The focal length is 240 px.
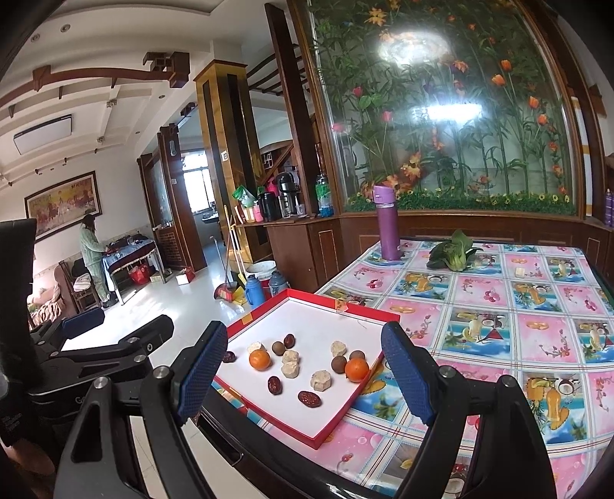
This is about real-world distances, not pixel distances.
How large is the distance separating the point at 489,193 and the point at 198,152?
5669mm

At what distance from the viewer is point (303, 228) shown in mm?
1694

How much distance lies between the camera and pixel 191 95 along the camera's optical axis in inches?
88.53

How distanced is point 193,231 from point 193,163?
2.372 metres

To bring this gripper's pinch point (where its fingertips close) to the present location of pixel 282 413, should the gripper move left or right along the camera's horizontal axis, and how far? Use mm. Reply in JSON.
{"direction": "left", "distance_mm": 28}

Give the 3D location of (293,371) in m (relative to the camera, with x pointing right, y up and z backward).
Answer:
(-0.015, -0.159, -0.309)

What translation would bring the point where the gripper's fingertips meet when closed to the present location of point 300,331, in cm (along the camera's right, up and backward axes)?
(-0.8, -9.5, -29.0)

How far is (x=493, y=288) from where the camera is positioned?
40.0 centimetres

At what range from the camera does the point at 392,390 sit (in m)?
0.263

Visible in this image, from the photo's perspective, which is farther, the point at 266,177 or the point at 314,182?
the point at 266,177

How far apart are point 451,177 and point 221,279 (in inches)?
110.60

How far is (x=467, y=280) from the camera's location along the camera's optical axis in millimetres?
465

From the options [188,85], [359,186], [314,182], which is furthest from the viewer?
[188,85]

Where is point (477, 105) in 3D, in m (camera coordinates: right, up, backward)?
(1.028, 0.912, -0.887)

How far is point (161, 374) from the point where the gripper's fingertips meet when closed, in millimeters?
81

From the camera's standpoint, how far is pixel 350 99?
1.350 meters

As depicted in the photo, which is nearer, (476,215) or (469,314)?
(469,314)

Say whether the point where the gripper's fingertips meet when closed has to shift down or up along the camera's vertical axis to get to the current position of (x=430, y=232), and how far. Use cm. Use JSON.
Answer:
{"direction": "up", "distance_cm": 20.6}

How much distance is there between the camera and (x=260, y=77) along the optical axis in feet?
9.558

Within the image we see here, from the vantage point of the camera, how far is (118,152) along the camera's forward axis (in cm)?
334.1

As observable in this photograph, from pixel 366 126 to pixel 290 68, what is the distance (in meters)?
0.864

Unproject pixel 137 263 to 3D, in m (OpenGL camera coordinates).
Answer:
(-2.891, -0.067, -3.358)

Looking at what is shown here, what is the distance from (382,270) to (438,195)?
101.8cm

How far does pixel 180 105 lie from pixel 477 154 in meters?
3.402

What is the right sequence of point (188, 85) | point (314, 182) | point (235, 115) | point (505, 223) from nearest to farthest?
point (505, 223), point (314, 182), point (235, 115), point (188, 85)

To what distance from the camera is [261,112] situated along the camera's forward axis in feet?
13.753

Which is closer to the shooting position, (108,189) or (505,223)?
(505,223)
